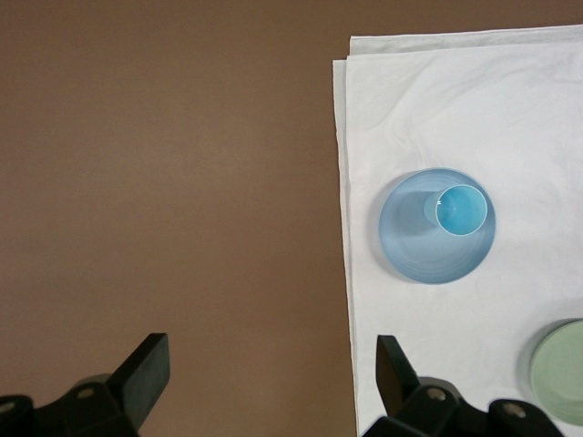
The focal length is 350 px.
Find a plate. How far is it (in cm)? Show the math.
Location: (414, 242)
Edges: (377, 225), (495, 225)
Apparent size = 495 - 377 = 118 px
Actual size ~ 19.6 cm
Depth = focal length * actual size / apparent size = 350 * 19.6 / 118 = 58.1 cm
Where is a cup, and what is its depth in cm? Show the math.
Location: (462, 208)
Edges: (424, 210), (486, 210)
Apparent size = 486 - 424 = 62 px
Actual size ~ 9.6 cm
Depth = focal length * actual size / apparent size = 350 * 9.6 / 62 = 54.2 cm
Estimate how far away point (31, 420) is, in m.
0.100
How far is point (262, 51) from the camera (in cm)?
58.8
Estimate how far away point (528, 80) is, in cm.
57.6
